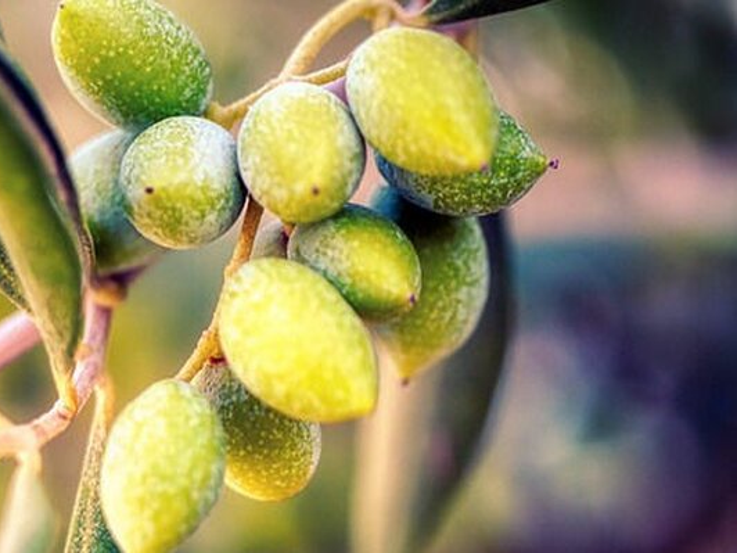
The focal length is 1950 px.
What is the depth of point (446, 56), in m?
0.231
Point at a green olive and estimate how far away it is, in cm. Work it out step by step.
Location: (439, 286)
Edges: (430, 366), (442, 215)
Span in the image = √((442 - 430)² + (366 - 215)²) = 151 px
True span ≈ 2.0 cm
Distance from the camera = focal length × true span / span in the image = 1950 × 2.0 / 151 = 25.8 cm
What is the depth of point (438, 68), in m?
0.231
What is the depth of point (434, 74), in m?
0.231
